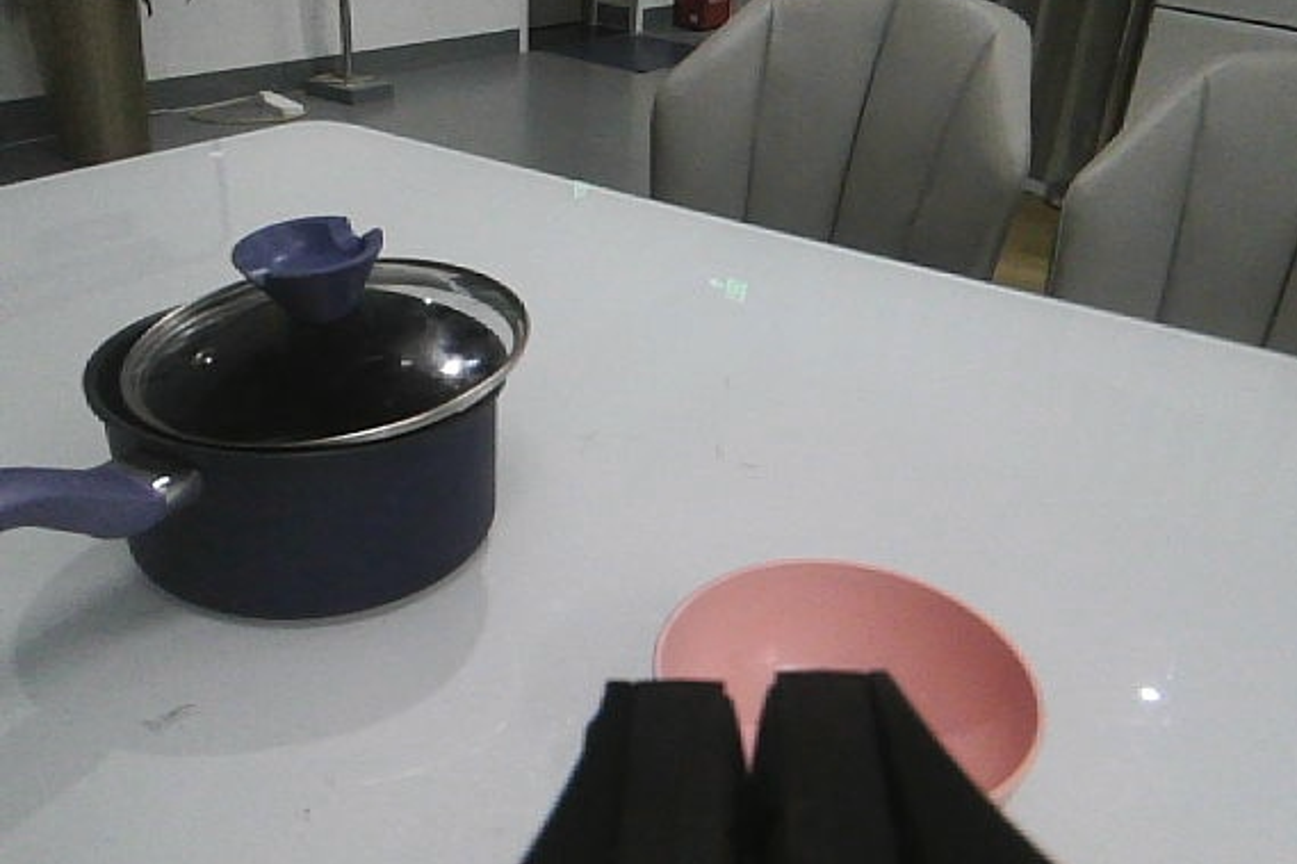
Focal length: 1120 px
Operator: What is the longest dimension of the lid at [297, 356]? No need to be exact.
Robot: 0.17 m.
